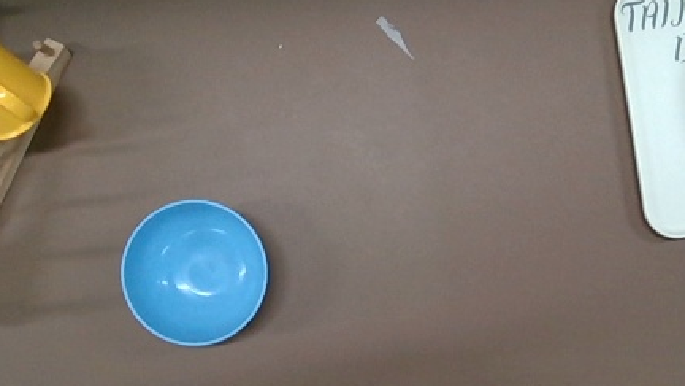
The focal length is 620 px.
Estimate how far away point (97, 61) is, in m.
0.612
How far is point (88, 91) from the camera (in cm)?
61.1
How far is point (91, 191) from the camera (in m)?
0.611
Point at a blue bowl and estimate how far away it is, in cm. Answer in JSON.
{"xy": [192, 266], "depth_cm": 60.0}
